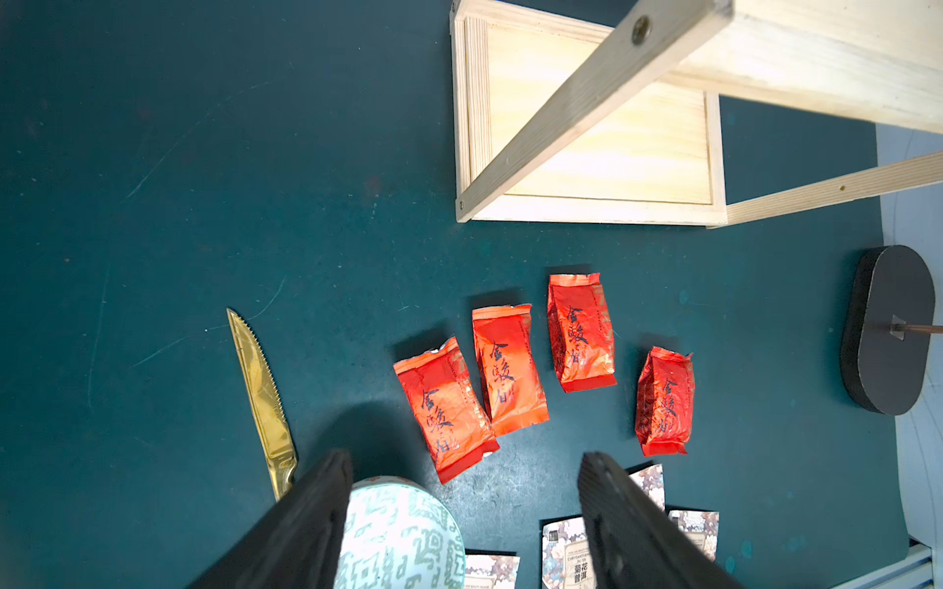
From the wrist camera, does the green-patterned bowl at column 401, row 547 show up left or right of the gripper?
Answer: left
Looking at this photo, what's the depth of the green-patterned bowl at column 401, row 547? A rough figure will do.
Answer: About 0.26 meters from the camera.
teleop check: sideways distance from claw to the packet at column 577, row 311? A rough figure will do.
Answer: From here, 0.10 meters to the right.
What advance is still needed to bring the fingertips level with the packet at column 577, row 311? A rough figure will do.
Answer: Looks like 0.20 meters.
